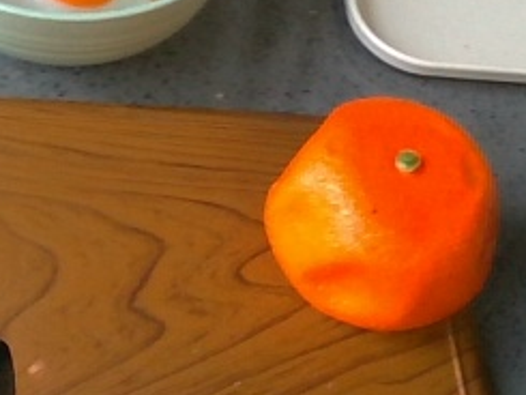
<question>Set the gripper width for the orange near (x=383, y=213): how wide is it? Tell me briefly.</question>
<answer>Close to 2.7 in.</answer>
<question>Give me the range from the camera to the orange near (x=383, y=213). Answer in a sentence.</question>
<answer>The orange near (x=383, y=213) sits about 9.6 in away.</answer>
